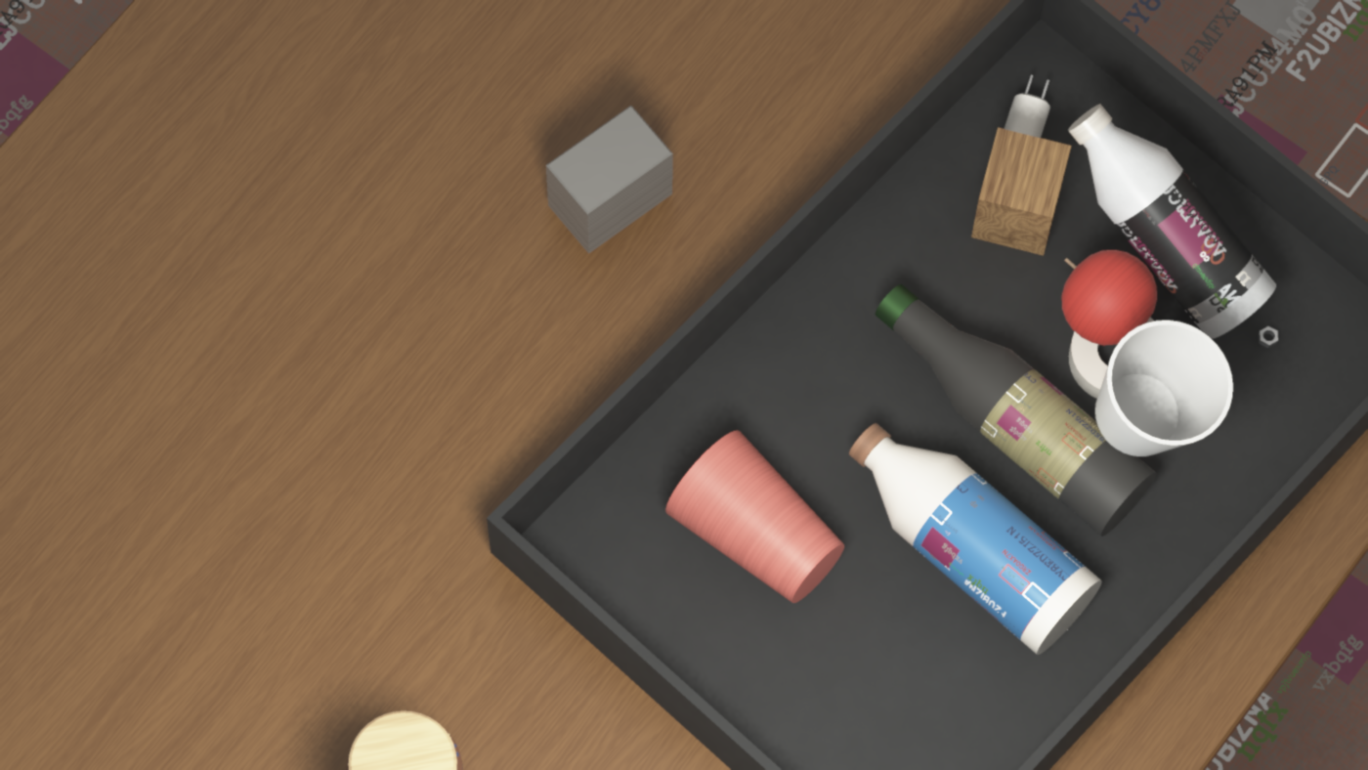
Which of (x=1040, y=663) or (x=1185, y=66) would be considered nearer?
(x=1040, y=663)

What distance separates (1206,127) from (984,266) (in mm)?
194

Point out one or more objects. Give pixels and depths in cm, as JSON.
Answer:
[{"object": "block", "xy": [1020, 191], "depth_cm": 286.5}]

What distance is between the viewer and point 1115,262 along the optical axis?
9.280ft

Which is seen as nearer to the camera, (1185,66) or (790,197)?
(790,197)

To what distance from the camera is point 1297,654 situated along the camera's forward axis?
364.9cm

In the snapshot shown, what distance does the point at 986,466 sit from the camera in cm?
286.2

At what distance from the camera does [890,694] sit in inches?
110.18

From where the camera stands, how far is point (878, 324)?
114.23 inches

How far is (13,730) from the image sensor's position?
2.786m

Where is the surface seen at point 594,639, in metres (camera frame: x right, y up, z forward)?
(-0.063, -0.181, 2.797)

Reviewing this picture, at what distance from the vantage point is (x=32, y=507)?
2847mm

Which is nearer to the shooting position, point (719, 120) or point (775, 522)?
point (775, 522)

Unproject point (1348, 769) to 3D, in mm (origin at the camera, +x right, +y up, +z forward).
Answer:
(609, -352, 3609)

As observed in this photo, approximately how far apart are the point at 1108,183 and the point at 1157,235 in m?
0.052

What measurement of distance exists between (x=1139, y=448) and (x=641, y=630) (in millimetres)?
377

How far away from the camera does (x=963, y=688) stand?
2.801 meters

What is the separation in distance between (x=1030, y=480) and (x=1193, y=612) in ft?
0.503
